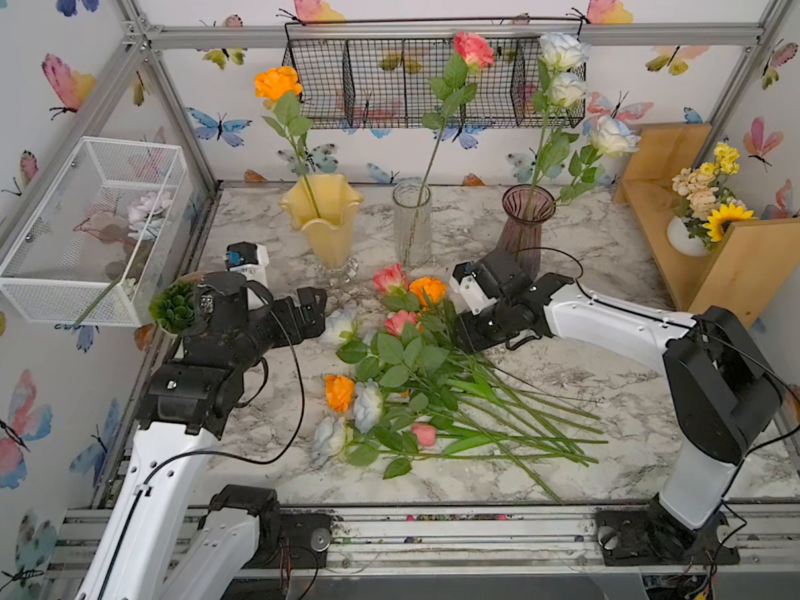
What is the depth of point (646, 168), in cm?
111.6
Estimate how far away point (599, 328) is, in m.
0.586
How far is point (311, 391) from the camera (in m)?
0.906
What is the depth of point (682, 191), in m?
0.914
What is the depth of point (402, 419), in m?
0.843
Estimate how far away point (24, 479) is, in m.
0.704
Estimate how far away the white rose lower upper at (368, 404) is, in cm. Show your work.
Actual size ≈ 8.8 cm
Endpoints: (368, 377), (368, 432)
Apparent size = 432 - 377 = 55 px
Focal length ≈ 500 px
Depth = focal length * actual size / apparent size = 500 * 8.8 / 55 = 80.0 cm
